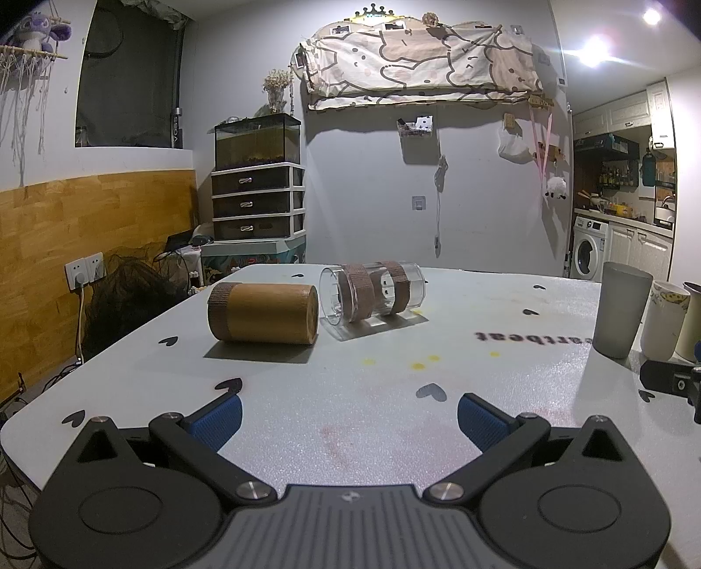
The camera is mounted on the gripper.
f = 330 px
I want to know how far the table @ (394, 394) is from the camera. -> About 29 cm
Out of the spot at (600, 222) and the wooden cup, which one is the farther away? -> The spot at (600, 222)
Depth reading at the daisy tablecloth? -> Can't see any daisy tablecloth
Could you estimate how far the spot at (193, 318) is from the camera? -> About 47 cm
